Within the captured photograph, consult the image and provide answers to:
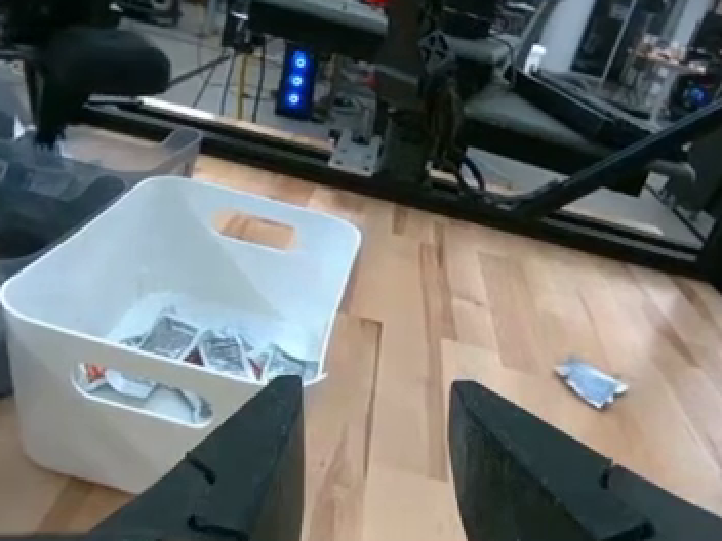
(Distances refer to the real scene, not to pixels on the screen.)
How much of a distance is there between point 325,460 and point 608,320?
0.36 m

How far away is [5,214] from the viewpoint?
47.1 centimetres

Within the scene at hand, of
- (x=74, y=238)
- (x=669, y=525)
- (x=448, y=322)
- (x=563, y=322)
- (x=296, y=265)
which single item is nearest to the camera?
(x=669, y=525)

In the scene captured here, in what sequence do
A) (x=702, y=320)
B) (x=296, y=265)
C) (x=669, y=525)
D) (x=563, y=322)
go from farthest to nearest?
(x=702, y=320) → (x=563, y=322) → (x=296, y=265) → (x=669, y=525)

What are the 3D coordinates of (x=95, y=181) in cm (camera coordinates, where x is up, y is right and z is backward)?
(6.2, -18.7, -45.7)

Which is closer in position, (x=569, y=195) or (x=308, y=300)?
(x=308, y=300)

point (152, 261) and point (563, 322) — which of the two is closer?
point (152, 261)

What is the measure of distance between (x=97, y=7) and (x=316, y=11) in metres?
0.74

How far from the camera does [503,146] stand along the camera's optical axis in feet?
3.42

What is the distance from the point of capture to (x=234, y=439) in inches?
3.14

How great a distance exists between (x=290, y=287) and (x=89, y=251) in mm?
143

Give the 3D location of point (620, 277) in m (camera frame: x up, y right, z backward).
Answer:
(-0.008, 0.276, -0.725)

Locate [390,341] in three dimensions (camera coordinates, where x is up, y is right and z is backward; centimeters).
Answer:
(-5.4, 2.2, -50.8)

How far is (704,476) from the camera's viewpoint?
459 mm

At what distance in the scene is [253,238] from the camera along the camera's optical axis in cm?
48.2

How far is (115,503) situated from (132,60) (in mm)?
298

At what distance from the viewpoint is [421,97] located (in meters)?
0.71

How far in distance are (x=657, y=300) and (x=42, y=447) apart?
0.60 metres

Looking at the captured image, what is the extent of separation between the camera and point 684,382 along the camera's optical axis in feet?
1.86

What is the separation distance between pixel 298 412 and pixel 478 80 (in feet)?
3.84

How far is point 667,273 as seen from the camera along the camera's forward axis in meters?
0.77

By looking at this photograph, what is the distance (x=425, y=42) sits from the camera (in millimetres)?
670
